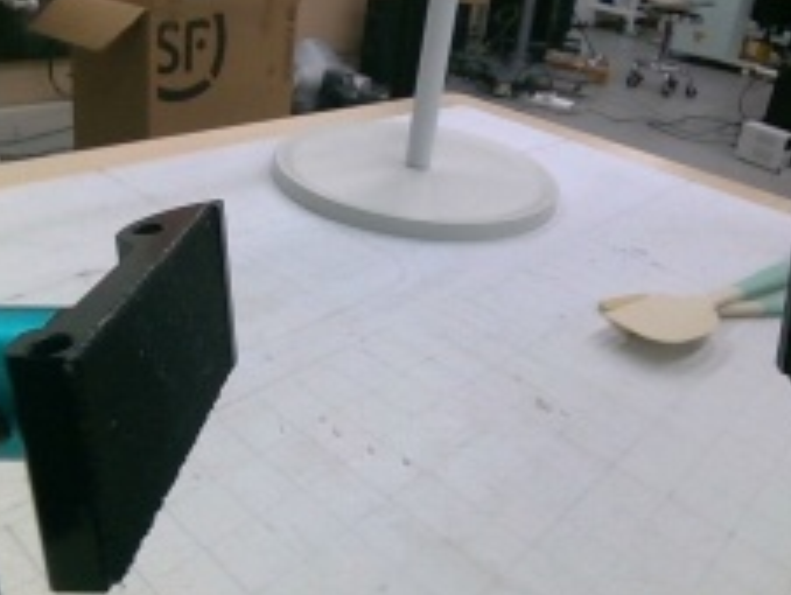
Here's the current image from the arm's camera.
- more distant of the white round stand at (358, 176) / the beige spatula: white round stand
